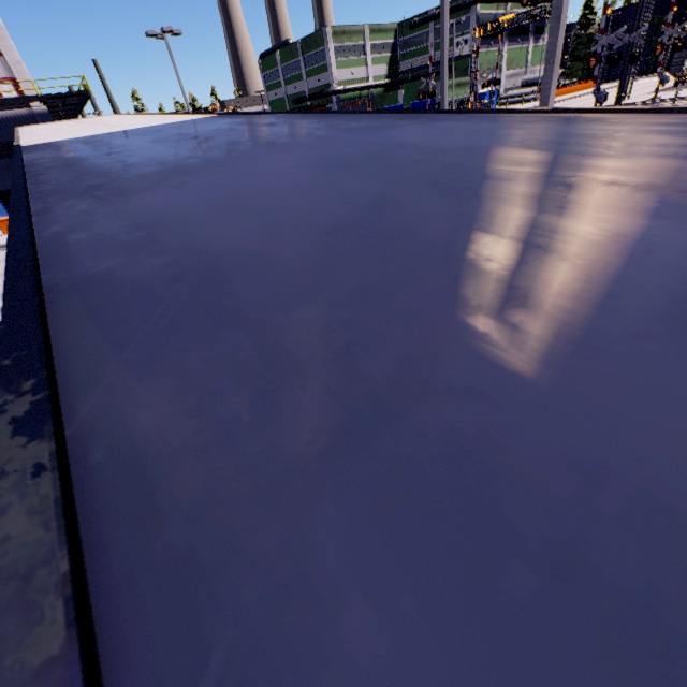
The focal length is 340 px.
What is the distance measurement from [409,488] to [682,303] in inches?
19.6

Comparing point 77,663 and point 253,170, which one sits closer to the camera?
point 77,663

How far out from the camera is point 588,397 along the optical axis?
38 cm

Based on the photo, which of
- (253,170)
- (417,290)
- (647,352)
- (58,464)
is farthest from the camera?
(253,170)

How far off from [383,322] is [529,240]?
404 millimetres

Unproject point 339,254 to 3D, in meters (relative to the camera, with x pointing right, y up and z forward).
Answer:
(-0.01, 0.19, 0.74)

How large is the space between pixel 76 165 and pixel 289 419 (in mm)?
2831

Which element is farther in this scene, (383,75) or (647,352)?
(383,75)

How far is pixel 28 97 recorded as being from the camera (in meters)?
24.9

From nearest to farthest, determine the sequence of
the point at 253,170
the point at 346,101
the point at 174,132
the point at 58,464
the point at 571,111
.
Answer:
the point at 58,464
the point at 253,170
the point at 571,111
the point at 174,132
the point at 346,101

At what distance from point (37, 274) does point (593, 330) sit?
108cm

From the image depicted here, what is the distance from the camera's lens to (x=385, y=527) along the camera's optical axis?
290 millimetres

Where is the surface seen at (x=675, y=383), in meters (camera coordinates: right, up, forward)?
(0.37, -0.04, 0.38)

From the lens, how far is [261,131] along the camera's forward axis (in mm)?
2828

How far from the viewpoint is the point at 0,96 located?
26.1m

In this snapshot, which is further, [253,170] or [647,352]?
[253,170]

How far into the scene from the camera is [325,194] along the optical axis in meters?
1.12

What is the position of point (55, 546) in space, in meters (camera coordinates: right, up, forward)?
(-0.24, -0.17, 0.28)

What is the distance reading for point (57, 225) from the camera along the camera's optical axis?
1144mm

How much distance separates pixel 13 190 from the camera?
5.33 feet

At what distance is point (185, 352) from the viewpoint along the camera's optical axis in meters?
0.51

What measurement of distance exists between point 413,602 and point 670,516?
218 millimetres

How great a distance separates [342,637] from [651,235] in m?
0.84
